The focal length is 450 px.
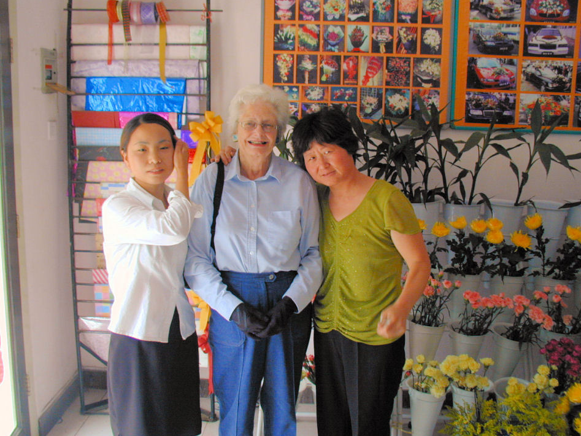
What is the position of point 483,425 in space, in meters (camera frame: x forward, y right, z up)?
(1.51, 0.65, -0.70)

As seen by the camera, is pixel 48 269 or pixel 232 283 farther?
pixel 48 269

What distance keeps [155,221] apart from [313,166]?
0.53 m

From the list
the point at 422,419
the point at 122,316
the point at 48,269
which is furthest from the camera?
the point at 48,269

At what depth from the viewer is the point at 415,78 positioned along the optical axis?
2495mm

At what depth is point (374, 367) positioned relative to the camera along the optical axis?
152cm

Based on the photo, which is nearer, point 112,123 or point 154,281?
point 154,281

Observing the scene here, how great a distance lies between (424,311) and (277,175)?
98cm

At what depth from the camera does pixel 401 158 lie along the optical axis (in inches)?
80.4

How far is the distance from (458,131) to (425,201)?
667mm

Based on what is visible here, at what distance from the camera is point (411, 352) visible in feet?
6.70

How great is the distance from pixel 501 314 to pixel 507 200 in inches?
23.3

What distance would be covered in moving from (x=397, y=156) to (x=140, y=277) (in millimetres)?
1240

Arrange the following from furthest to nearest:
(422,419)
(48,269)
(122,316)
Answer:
(48,269) > (422,419) > (122,316)

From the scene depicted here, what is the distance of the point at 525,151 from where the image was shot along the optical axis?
8.27 ft

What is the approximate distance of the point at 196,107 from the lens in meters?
2.45

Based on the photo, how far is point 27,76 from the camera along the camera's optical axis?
6.96 feet

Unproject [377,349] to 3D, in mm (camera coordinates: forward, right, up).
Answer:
(1512, 291, -443)

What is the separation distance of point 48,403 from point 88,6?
2165 millimetres

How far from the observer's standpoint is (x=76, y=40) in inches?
94.8

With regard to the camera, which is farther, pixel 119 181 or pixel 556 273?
pixel 119 181

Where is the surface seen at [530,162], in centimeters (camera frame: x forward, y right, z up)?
(210, 112, 26)

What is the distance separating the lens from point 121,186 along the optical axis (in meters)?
2.49
